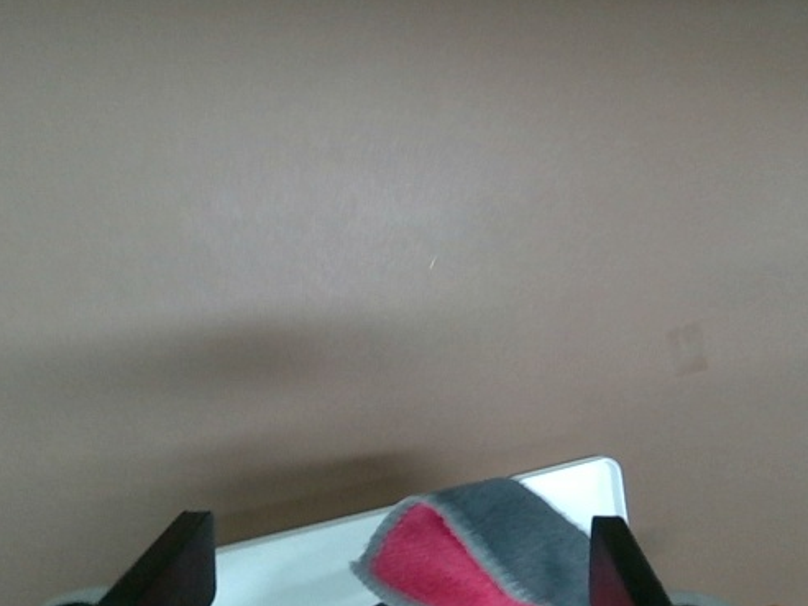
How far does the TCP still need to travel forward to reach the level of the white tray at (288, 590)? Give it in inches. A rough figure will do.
6 inches ahead.

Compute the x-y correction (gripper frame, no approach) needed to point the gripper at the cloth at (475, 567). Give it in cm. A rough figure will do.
In the gripper frame, pointing the fingers straight at the cloth at (475, 567) calls for a shift of 2 centimetres right and 4 centimetres down.

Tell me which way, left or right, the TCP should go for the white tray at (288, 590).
left

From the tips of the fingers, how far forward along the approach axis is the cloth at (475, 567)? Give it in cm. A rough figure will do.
4 centimetres ahead.

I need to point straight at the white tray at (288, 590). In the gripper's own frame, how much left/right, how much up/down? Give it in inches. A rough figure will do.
The gripper should go 3 inches left and 4 inches down.

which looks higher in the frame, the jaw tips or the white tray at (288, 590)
The jaw tips are higher in the frame.

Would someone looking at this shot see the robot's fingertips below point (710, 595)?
No.

